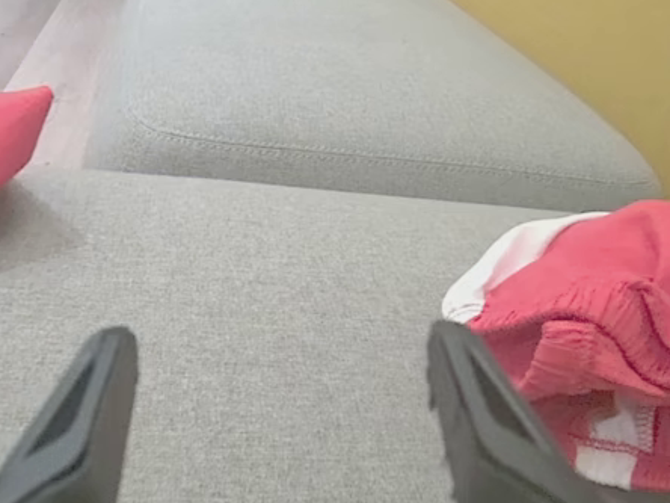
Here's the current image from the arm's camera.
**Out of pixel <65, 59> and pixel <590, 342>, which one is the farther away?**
Pixel <65, 59>.

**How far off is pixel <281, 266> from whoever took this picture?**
37.1 centimeters.

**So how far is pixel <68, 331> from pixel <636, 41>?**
80.9 centimeters.

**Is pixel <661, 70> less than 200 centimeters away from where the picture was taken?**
Yes.

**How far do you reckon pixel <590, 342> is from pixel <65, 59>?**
175.8 centimeters.

